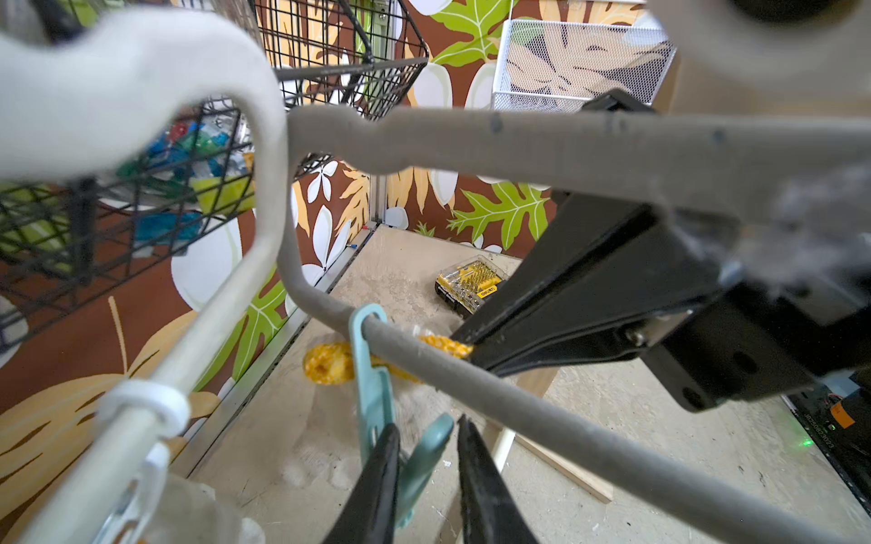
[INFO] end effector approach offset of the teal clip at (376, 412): 0.3 inches.
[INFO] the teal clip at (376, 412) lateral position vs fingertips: 0.7 inches to the left.
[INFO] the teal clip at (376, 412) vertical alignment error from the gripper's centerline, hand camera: 0.1 inches up.
